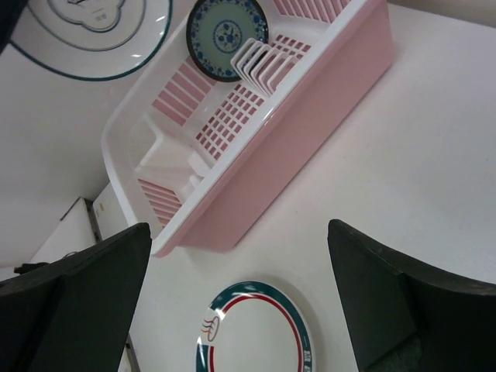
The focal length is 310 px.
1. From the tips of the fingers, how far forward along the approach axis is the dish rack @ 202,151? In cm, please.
33.2 cm
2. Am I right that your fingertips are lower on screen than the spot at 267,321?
no
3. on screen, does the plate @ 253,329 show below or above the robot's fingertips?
below
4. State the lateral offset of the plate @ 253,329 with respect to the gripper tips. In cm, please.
right 1.1 cm
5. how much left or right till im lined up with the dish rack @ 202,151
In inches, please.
left 3.1 in
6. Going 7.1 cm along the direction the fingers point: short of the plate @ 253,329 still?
no
